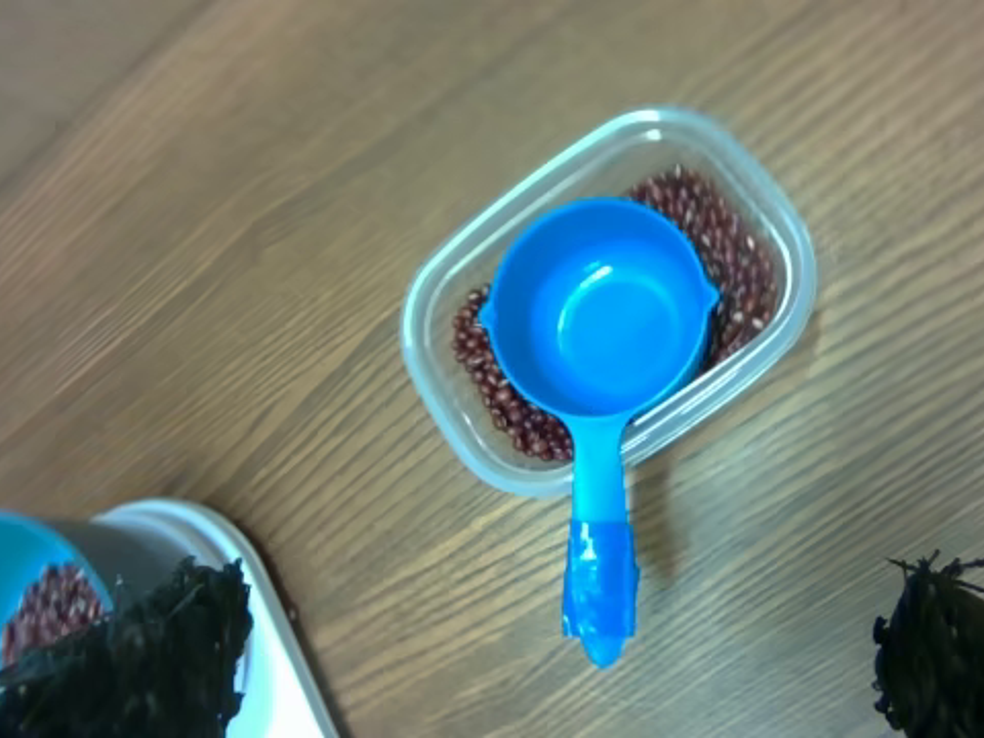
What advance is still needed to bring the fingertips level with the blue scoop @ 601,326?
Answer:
roughly 8.4 in
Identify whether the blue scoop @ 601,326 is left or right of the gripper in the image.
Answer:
right
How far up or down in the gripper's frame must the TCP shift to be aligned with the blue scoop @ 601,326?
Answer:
1.5 in down
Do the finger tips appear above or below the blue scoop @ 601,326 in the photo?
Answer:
below
